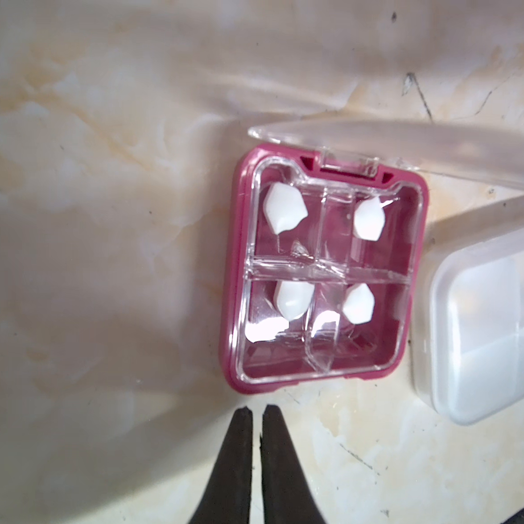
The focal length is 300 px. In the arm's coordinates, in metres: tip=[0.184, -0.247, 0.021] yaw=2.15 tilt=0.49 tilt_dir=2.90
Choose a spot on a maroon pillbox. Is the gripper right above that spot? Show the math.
Maroon pillbox: pixel (320, 277)
Where the gripper would land: (240, 409)
Error right in the picture ≈ 0.023 m
Error up in the picture ≈ 0.045 m
Picture right, in the arm's axes = (cos(yaw), sin(yaw)) = (cos(2.15), sin(2.15)) = (-0.547, 0.837)
Picture up, in the arm's axes = (-sin(yaw), cos(yaw)) = (-0.837, -0.547)
Move = error right × picture right + error up × picture up = 0.023 × (-0.547, 0.837) + 0.045 × (-0.837, -0.547) = (-0.050, -0.005) m
Target = tip + move = (0.184, -0.247) + (-0.050, -0.005) = (0.134, -0.252) m
Length of the move = √((-0.050)² + (-0.005)²) = 0.050 m
Lined up (within 0.02 m)? 0.050 ≥ 0.02, so no
